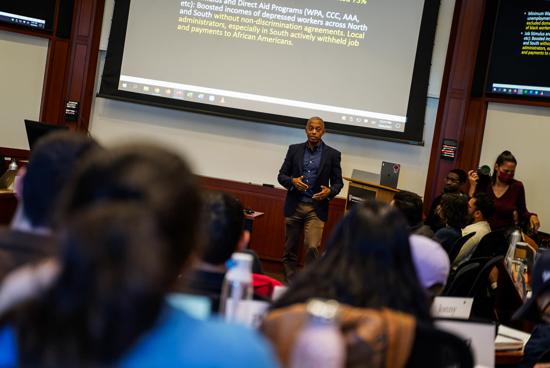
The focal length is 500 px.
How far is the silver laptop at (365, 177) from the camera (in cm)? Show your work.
Edge pixels: (351, 173), (380, 179)
Actual size ~ 34.2 cm
Apparent size = sqrt((380 - 351)**2 + (179 - 173)**2) = 30 px
Distance from the camera = focal length * actual size / apparent size = 500 * 34.2 / 30 = 570.0 cm
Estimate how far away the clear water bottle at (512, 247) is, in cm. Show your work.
Edge pixels: (518, 229), (508, 268)
Actual size ~ 30.8 cm
Apparent size = sqrt((518 - 508)**2 + (268 - 229)**2) = 40 px
Distance from the camera = focal length * actual size / apparent size = 500 * 30.8 / 40 = 385.0 cm
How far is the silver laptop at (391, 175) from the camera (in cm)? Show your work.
Edge pixels: (391, 162), (387, 187)
Actual size ~ 30.3 cm
Apparent size = sqrt((391 - 387)**2 + (187 - 162)**2) = 25 px
Distance from the camera = focal length * actual size / apparent size = 500 * 30.3 / 25 = 606.0 cm
